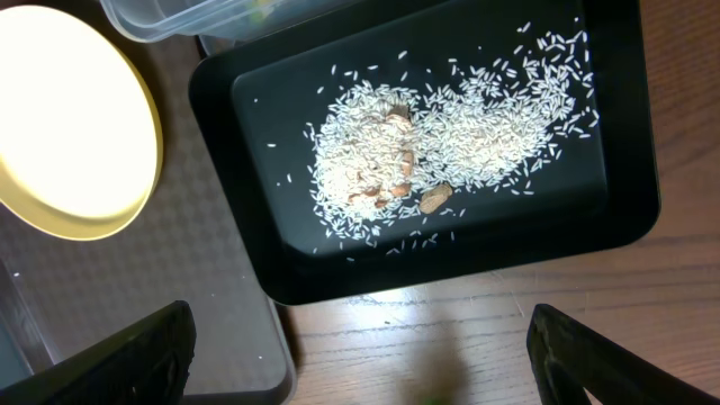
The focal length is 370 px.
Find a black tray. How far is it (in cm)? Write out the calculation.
Position in the image: (591, 209)
Opposite edges: (219, 174), (646, 94)
Span in the image = √((646 − 219)² + (174 − 94)²) = 434 px
Actual span ≈ 27.5 cm
Depth = focal length × actual span / span in the image = 370 × 27.5 / 434 = 23.4 cm
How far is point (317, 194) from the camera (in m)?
0.289
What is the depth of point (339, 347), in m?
0.330
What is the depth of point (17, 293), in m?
0.373
